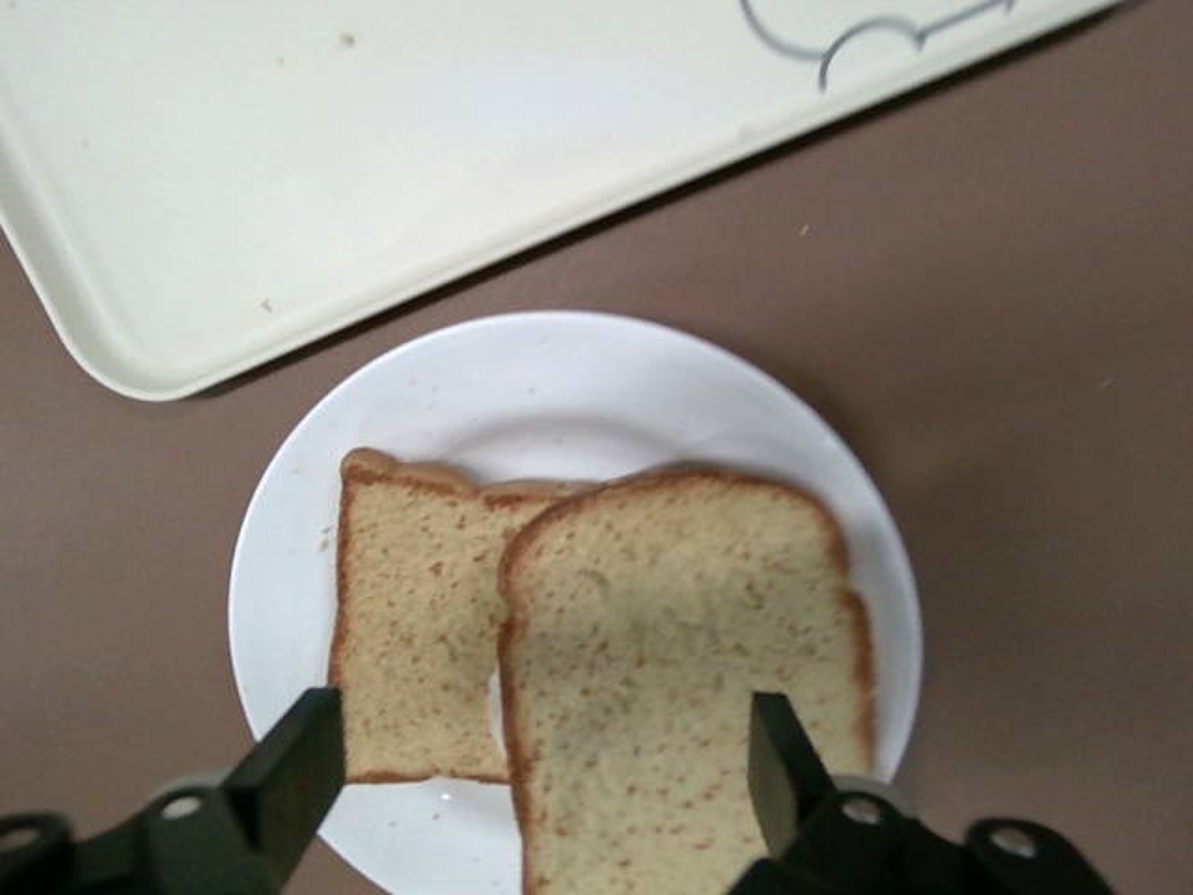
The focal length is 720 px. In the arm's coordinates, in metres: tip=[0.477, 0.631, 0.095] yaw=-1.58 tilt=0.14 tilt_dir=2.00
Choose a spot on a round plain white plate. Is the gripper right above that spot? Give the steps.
Round plain white plate: at (548, 392)
Where the gripper would land: (580, 635)
Error right in the image ≈ -0.014 m
Error up in the image ≈ 0.066 m
Image right, in the arm's axes = (cos(yaw), sin(yaw)) = (cos(-1.58), sin(-1.58)) = (-0.009, -1.000)
Image up, in the arm's axes = (-sin(yaw), cos(yaw)) = (1.000, -0.009)
Move = error right × image right + error up × image up = -0.014 × (-0.009, -1.000) + 0.066 × (1.000, -0.009) = (0.066, 0.013) m
Target = tip + move = (0.477, 0.631) + (0.066, 0.013) = (0.543, 0.644) m
Length of the move = √(0.066² + 0.013²) = 0.067 m
Lined up (within 0.02 m)? 0.067 ≥ 0.02, so no
